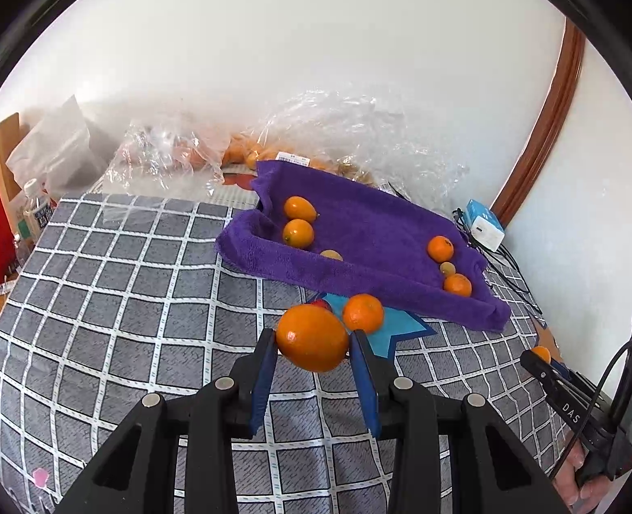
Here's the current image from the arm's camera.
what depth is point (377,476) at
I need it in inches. 4.9 in.
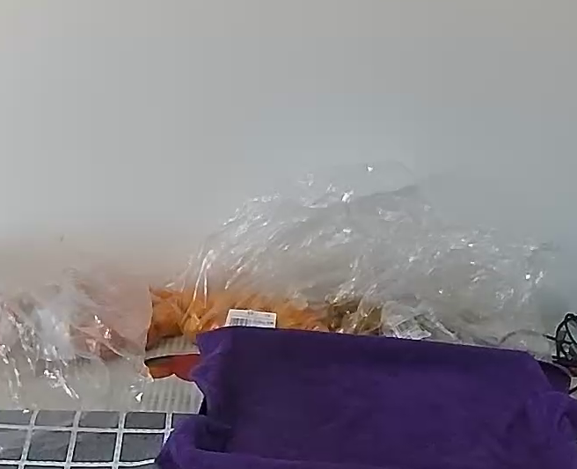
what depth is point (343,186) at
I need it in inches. 26.1 in.
